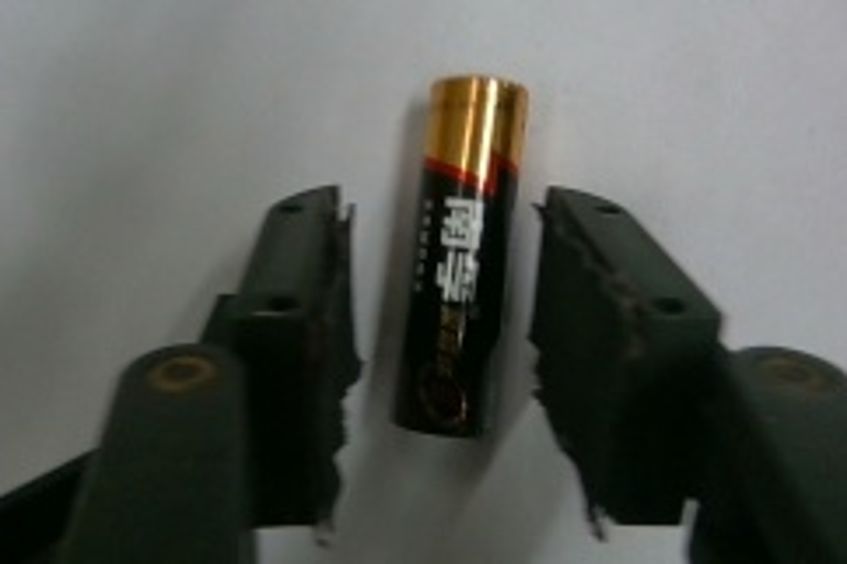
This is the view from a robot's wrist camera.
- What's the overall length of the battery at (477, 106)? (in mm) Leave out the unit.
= 48
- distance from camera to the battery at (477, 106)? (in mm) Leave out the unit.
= 106
